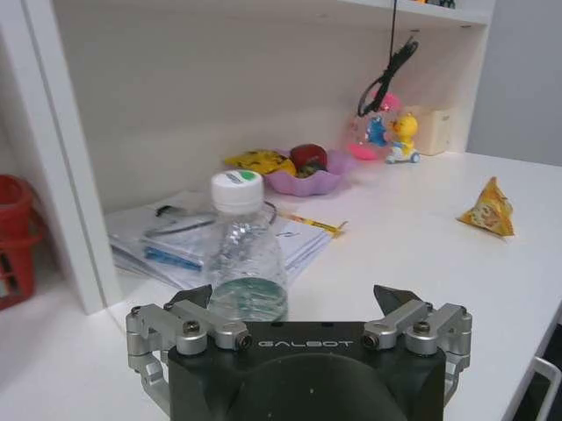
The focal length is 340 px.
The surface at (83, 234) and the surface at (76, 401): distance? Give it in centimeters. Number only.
14.8
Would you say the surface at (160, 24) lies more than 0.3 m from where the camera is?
yes
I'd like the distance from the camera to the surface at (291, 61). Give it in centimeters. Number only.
76.6
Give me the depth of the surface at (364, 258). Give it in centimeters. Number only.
45.1
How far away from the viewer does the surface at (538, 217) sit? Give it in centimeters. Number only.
56.3
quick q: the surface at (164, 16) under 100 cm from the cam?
yes
